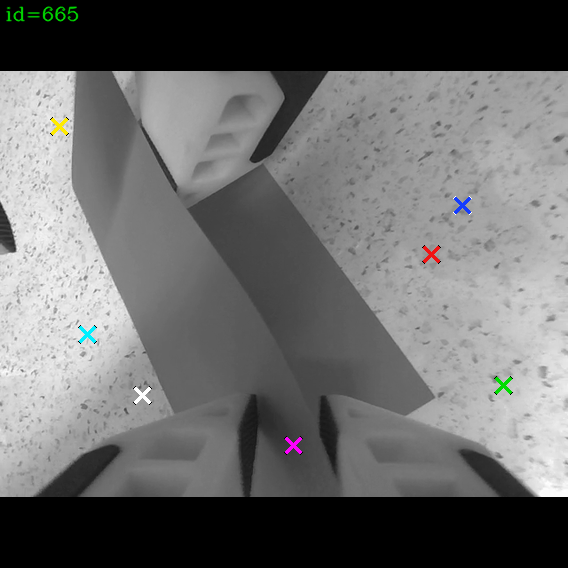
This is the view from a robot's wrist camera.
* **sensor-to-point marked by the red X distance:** 11.7 cm
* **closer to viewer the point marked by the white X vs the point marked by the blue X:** The point marked by the blue X
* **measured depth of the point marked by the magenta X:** 8.8 cm
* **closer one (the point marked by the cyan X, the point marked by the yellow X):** The point marked by the cyan X
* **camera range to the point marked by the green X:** 10.4 cm
